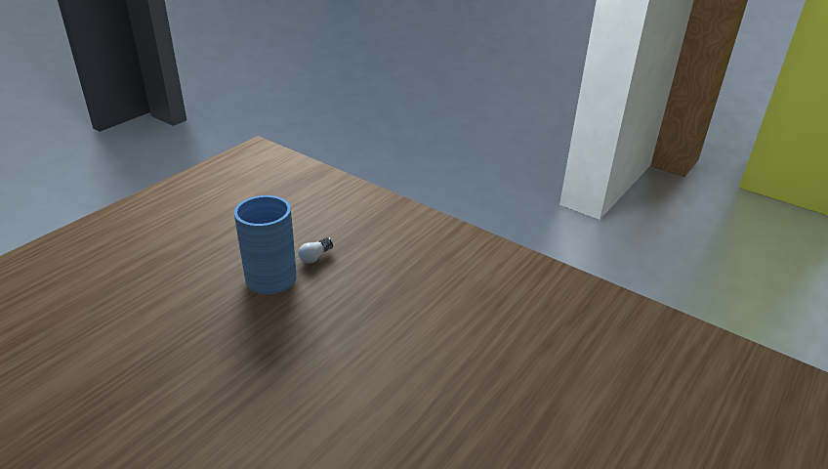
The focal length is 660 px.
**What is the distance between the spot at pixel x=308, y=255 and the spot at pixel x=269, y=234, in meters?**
0.067

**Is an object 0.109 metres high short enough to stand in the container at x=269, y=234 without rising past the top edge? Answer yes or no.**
No

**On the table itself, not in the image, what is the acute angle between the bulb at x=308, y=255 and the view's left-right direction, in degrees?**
45

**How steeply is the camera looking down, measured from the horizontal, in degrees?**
35

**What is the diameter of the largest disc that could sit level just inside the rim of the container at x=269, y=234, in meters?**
0.042

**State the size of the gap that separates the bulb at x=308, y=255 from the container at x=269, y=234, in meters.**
0.008

